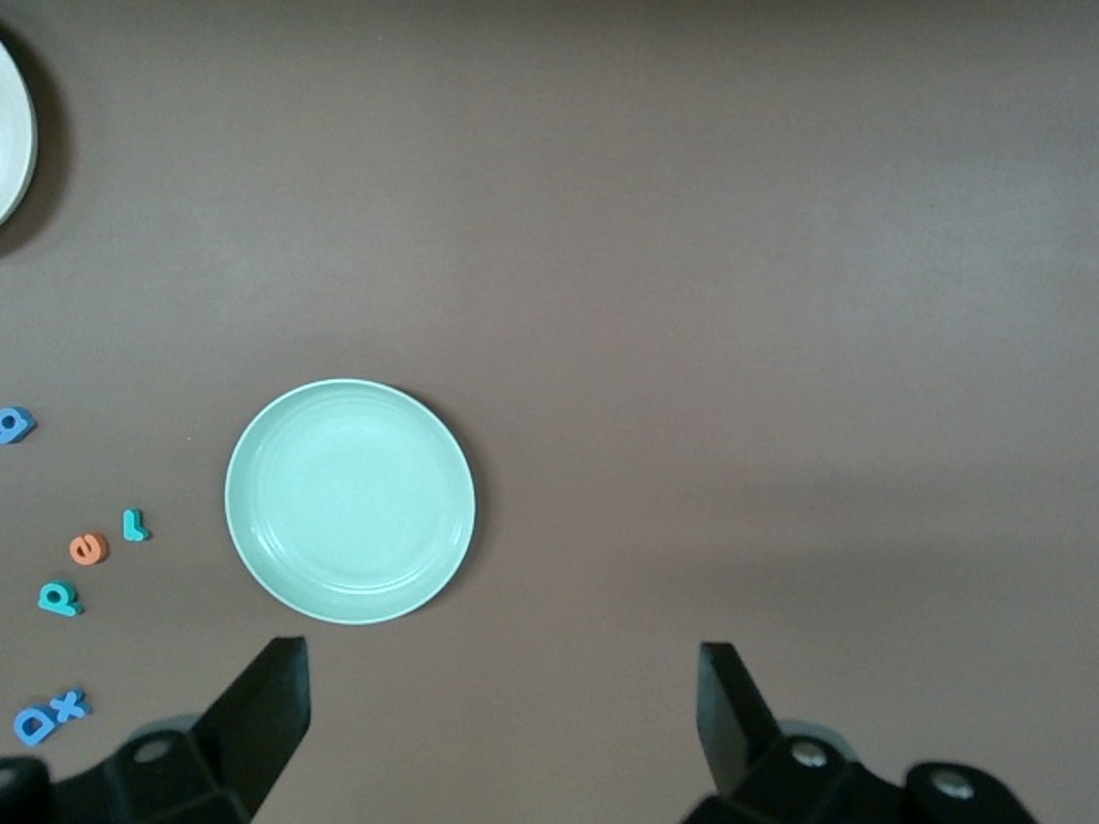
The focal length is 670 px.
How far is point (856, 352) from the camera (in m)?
0.534
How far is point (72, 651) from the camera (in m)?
0.567
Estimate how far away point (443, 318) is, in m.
0.534
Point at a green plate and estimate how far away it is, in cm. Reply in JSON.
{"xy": [351, 500], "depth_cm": 54.6}
